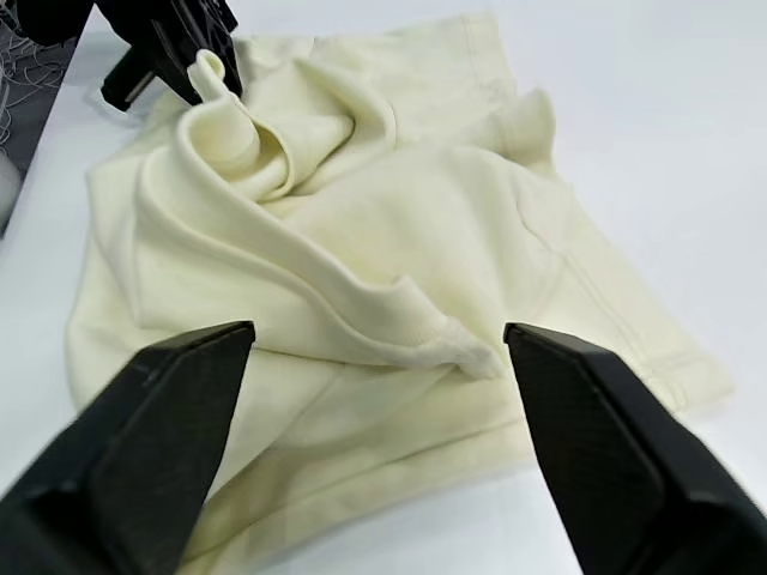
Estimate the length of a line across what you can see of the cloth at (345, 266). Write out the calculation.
Actual size ≈ 21.5 cm
Edge pixels: (71, 368), (566, 185)
Size in the image = √((566 - 71)² + (368 - 185)²) = 528 px
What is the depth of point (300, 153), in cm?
16.1
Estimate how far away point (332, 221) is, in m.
0.13
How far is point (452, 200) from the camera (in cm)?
13.3
